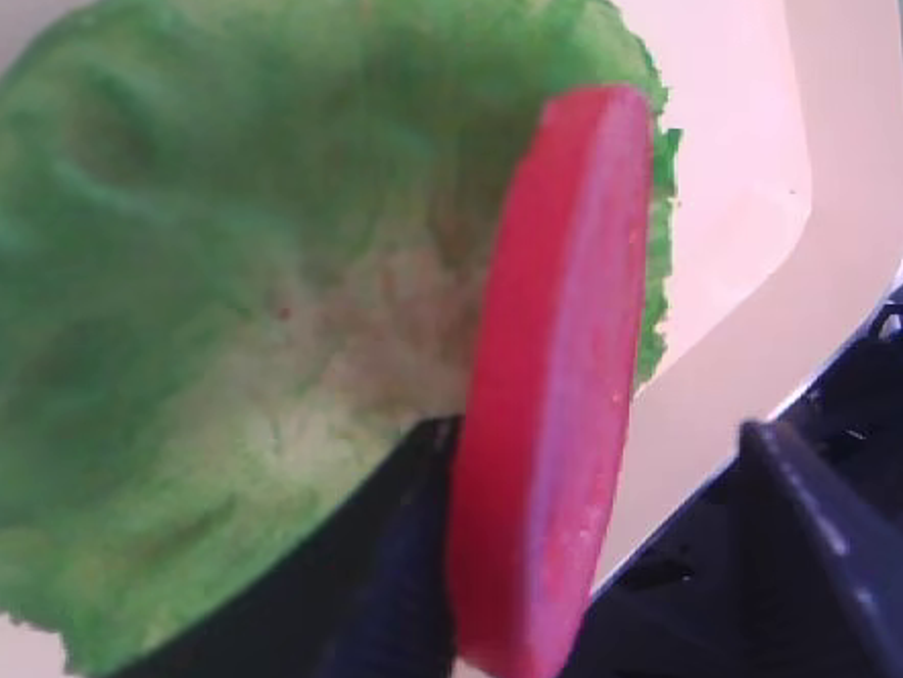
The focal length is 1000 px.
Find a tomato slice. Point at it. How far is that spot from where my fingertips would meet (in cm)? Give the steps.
Where the fingertips would meet: at (607, 461), depth ≈ 12.1 cm
Tomato slice: at (540, 450), depth ≈ 9.6 cm
Forward = object depth - fingertip depth = 9.6 - 12.1 = -2.5 cm
Right of the fingertips ≈ -0.7 cm
Down from the fingertips ≈ -0.7 cm
Distance = √(forward² + right² + down²) = √((-2.5)² + (-0.7)² + (-0.7)²) = 2.7 cm
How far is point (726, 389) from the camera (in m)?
0.237
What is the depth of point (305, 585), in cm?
8.0
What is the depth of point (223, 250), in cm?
13.1
